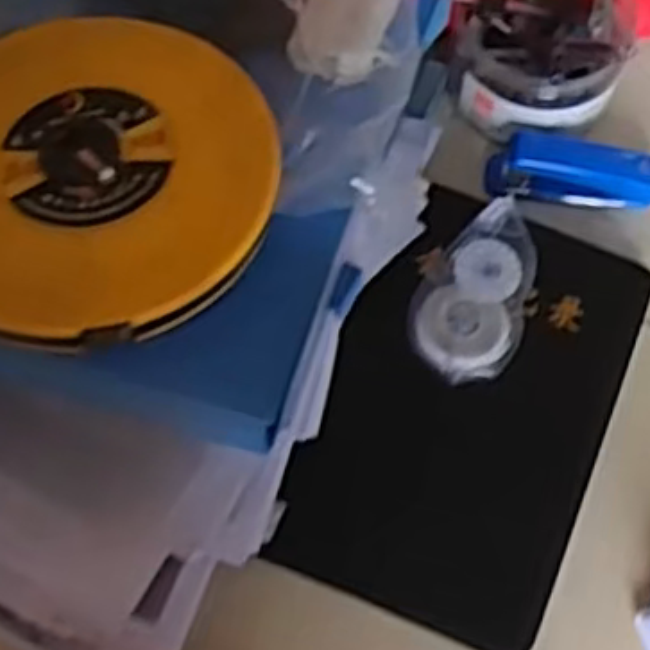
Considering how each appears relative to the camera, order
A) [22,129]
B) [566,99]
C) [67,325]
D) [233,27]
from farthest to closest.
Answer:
[566,99] → [233,27] → [22,129] → [67,325]

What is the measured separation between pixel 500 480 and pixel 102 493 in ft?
0.747

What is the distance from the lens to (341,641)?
2.105ft

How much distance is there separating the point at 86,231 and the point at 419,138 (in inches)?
10.33

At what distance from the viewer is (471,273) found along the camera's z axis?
0.663m

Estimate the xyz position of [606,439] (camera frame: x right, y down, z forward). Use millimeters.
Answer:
(172, 70, 665)

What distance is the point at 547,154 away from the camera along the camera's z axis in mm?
701

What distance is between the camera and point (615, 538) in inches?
25.42

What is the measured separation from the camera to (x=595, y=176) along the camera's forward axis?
0.712 meters

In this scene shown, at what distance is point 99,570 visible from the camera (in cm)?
60.0

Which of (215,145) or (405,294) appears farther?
(405,294)

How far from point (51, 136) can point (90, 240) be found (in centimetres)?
6.4

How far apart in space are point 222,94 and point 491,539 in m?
0.299

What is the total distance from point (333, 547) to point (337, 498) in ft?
0.090

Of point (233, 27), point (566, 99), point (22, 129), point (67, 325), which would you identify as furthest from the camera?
point (566, 99)

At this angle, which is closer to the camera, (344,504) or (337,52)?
(337,52)

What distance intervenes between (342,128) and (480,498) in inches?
9.22

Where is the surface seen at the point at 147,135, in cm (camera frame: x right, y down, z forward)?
(-8.8, -9.5, 54.4)

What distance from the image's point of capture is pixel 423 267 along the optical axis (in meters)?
0.665

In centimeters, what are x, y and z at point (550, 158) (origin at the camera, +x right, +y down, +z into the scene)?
(14.8, -10.9, 70.3)

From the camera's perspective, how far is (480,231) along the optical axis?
0.672 metres

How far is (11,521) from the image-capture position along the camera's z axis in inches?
23.85

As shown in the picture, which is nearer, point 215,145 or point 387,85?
point 215,145
